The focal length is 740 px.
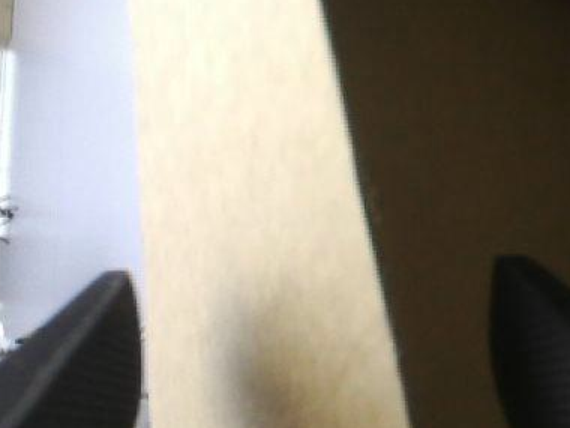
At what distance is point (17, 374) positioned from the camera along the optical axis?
0.089 metres

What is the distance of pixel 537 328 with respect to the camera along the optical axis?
0.327ft

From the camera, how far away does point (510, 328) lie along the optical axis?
0.110 meters

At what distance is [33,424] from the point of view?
0.270 feet

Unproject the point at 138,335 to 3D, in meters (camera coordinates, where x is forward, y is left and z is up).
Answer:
(0.120, 0.023, -0.019)

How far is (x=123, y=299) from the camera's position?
11.2 centimetres

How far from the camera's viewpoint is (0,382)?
3.45 inches

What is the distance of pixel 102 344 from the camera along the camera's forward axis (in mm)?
104

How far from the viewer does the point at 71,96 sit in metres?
3.052

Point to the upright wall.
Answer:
[239,99]
